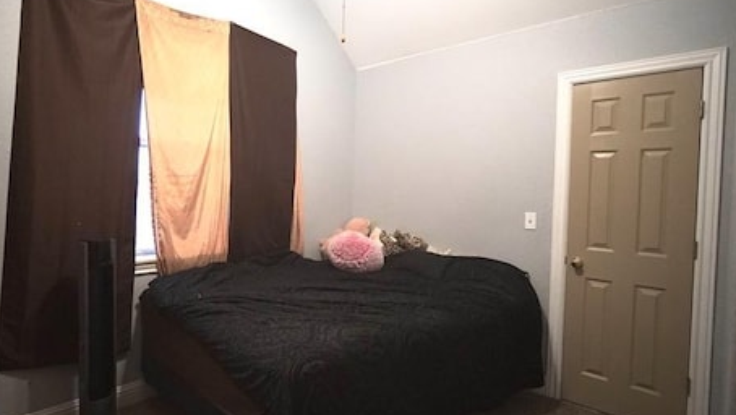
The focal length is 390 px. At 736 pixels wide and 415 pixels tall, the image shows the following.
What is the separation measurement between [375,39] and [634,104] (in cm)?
186

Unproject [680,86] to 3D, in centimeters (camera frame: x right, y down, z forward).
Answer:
(163, -64, 225)

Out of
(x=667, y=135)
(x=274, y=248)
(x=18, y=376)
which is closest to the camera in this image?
(x=18, y=376)

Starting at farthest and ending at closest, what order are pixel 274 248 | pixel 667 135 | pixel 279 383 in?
pixel 274 248 > pixel 667 135 > pixel 279 383

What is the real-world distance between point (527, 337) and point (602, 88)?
5.01 feet

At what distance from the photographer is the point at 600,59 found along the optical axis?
8.09 ft

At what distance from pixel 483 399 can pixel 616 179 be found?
1.46 metres

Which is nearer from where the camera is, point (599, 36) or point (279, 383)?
point (279, 383)

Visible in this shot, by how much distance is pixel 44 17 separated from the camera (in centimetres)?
176

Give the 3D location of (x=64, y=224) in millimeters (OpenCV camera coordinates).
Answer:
(-1548, 85, 1856)

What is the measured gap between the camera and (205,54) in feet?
7.87

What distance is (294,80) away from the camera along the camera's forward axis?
3.01 meters

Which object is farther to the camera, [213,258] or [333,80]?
[333,80]

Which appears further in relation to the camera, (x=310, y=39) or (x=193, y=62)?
(x=310, y=39)

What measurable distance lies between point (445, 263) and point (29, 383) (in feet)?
7.89

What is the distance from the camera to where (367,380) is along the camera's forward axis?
149 cm

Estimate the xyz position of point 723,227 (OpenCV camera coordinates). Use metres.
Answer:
(1.77, 0.10, 2.19)

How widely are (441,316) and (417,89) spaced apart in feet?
6.34

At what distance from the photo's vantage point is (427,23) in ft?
9.63

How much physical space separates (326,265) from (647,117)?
2128 mm

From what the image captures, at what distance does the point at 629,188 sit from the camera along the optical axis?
94.7 inches

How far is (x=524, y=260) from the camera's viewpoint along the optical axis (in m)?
2.75

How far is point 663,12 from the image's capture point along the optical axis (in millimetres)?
2281
